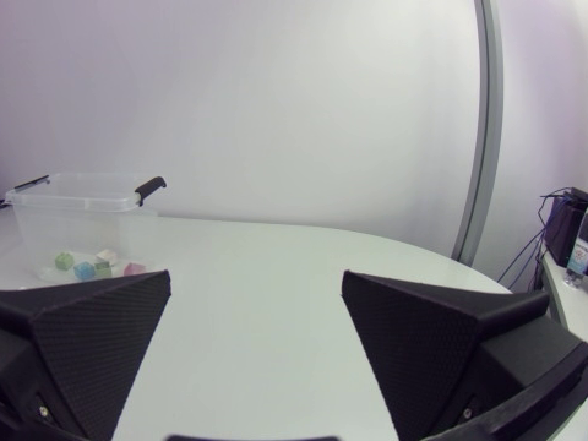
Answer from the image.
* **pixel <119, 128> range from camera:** 67cm
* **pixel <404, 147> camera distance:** 79cm
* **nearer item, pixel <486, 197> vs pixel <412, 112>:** Pixel <486, 197>
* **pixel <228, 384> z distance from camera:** 28cm
